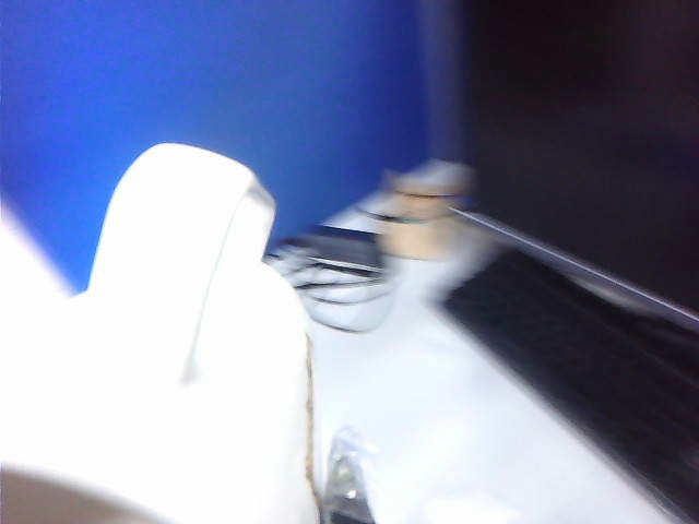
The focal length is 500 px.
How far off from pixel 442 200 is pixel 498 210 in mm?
244

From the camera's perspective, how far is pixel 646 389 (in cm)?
46.6

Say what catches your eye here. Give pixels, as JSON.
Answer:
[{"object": "white ceramic cup", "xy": [165, 370]}]

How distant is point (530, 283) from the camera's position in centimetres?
58.5

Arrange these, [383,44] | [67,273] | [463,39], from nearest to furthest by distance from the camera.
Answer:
[463,39]
[67,273]
[383,44]

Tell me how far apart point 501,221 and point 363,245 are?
0.681ft

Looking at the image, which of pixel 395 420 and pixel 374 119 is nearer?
pixel 395 420

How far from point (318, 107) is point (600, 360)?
1.467 feet

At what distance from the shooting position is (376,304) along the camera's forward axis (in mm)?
648

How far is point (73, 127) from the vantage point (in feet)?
1.613

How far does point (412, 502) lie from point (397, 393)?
11.5 cm

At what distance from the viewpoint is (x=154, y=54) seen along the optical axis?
0.502 meters

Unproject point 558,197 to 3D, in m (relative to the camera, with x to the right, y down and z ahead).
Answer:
(0.177, -0.055, 0.435)

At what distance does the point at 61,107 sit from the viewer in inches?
18.75

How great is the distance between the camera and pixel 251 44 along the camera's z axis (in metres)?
0.557

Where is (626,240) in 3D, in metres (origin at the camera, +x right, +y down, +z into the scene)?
(0.222, -0.016, 0.409)

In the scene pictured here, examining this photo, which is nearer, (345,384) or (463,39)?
(463,39)

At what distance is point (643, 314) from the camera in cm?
52.1
